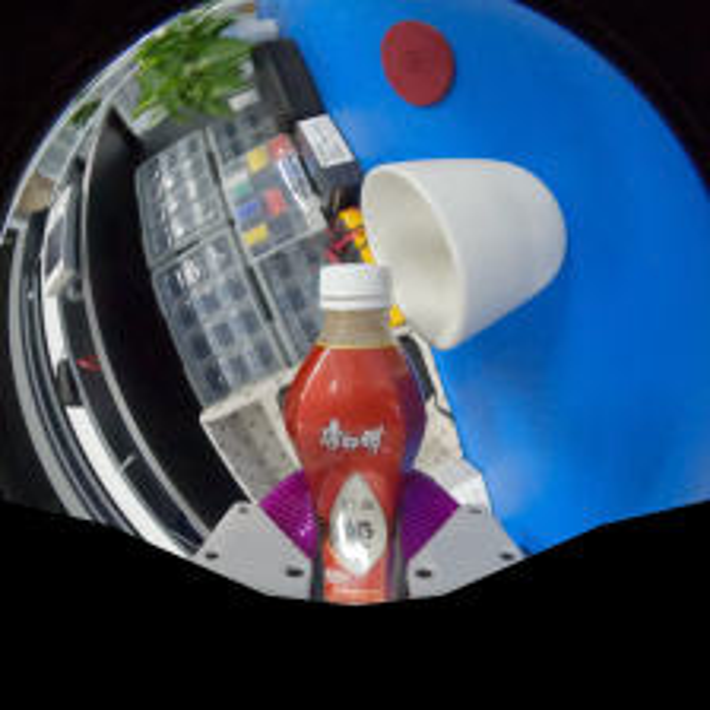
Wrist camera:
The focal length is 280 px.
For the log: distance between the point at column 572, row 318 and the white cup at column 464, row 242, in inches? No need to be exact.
4 in
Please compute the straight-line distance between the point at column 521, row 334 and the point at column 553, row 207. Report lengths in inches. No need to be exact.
4 in
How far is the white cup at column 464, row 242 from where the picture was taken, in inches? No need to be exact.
3 in
